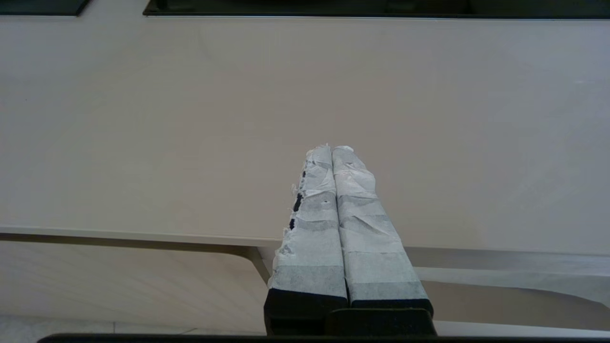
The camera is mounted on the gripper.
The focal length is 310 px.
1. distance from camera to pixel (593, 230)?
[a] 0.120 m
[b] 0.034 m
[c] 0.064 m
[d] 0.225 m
d
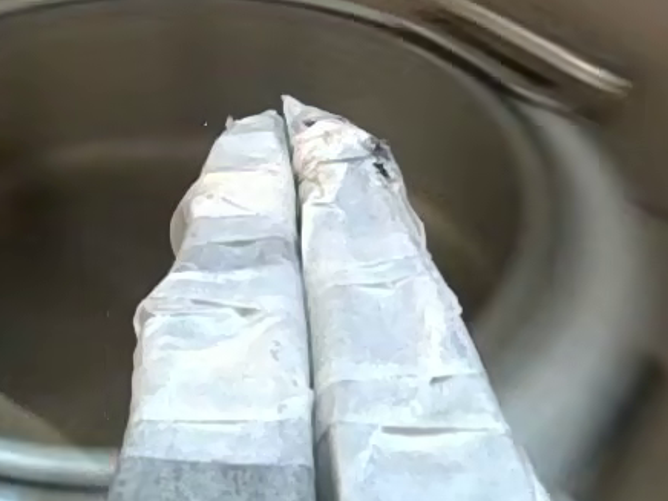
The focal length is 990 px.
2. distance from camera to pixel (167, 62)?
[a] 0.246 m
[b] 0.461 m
b
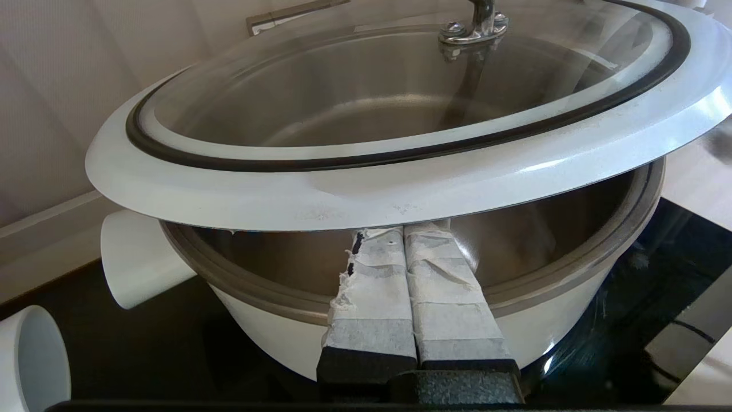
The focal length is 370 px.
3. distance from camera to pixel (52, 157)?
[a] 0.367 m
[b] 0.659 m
a
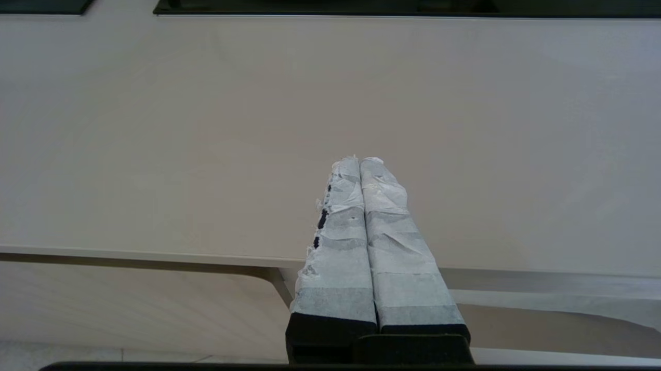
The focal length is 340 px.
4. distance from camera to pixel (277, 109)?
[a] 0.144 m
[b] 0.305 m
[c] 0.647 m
b
